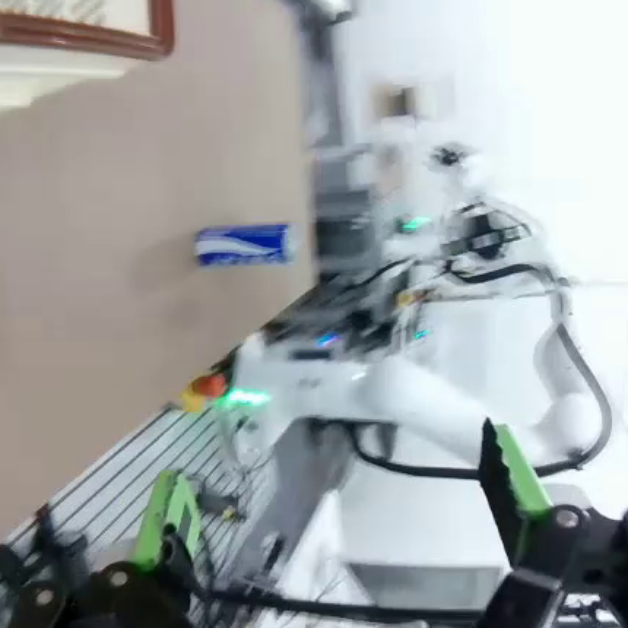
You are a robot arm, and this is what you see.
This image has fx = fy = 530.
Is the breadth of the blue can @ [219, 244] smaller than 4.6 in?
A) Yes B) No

A

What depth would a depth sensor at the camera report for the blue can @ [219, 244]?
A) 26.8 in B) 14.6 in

A

